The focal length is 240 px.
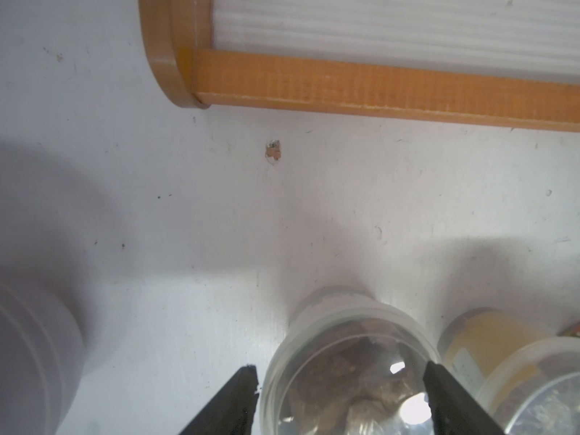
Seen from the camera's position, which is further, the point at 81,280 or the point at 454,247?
the point at 81,280

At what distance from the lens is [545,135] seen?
126 mm

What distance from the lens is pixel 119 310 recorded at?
16.5 centimetres

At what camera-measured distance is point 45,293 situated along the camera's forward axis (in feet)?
0.47

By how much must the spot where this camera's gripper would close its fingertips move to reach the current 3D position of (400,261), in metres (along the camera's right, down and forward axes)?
(0.054, -0.031, 0.052)

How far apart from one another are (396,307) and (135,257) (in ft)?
0.53

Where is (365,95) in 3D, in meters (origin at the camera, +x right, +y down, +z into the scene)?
(0.037, -0.053, 0.114)

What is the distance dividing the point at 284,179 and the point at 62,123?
0.12 m

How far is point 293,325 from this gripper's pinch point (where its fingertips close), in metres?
0.06

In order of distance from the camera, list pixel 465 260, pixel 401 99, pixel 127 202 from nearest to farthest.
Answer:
pixel 401 99
pixel 465 260
pixel 127 202

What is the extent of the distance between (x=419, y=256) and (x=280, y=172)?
0.10 meters

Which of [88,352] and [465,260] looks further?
[88,352]

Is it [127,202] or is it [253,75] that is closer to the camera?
[253,75]

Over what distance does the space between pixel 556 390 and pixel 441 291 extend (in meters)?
0.07

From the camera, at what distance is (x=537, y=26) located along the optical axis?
0.12m

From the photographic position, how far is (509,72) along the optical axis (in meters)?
0.12

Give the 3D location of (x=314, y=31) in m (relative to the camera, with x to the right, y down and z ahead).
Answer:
(0.014, -0.091, 0.133)

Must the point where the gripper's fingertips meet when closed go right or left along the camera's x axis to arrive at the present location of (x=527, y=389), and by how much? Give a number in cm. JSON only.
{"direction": "right", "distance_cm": 8.9}

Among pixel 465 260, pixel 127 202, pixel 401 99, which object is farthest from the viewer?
pixel 127 202

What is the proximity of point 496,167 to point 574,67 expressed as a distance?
0.06 meters

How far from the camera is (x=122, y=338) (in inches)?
6.55

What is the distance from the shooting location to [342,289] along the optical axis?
14.8 centimetres

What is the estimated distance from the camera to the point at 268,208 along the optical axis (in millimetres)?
149

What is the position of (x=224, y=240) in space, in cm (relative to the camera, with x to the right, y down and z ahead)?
(-3.7, 1.4, 15.4)

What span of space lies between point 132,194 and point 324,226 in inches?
4.41

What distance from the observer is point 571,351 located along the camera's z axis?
8.6 cm

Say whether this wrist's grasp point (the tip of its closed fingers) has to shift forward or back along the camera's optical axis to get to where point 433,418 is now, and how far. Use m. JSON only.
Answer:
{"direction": "back", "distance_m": 0.024}
